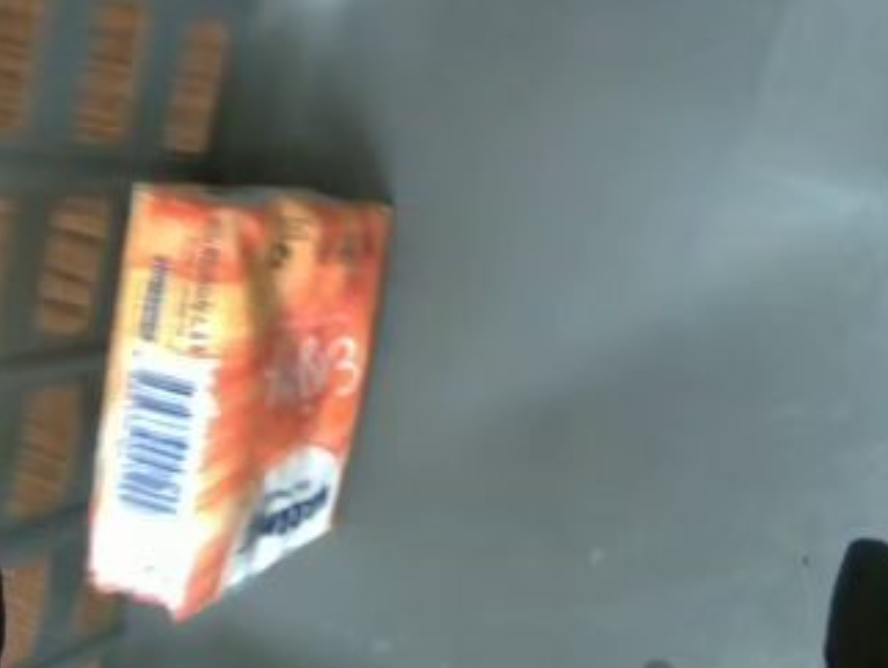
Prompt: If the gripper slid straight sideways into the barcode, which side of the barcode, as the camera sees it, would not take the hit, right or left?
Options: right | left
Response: left

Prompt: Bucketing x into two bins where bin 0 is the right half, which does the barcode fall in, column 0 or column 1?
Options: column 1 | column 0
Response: column 1

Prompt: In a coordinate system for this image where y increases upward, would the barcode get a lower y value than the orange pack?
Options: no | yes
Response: yes

